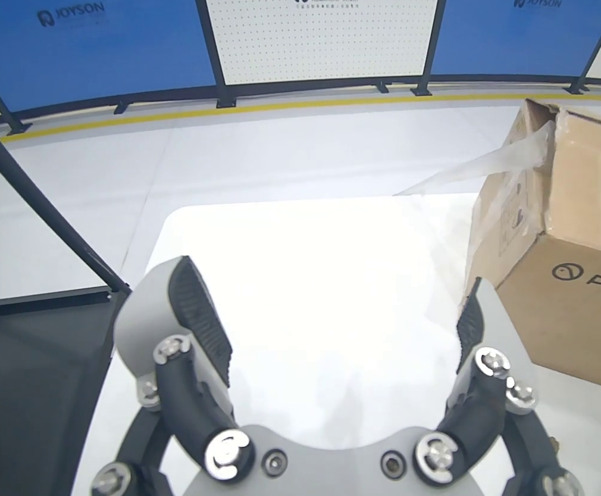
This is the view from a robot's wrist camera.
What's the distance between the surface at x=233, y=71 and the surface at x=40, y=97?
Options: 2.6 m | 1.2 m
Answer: 1.2 m
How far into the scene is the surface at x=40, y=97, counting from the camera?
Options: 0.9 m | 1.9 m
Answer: 1.9 m
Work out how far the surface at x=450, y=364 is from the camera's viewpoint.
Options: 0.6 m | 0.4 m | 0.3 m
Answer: 0.3 m
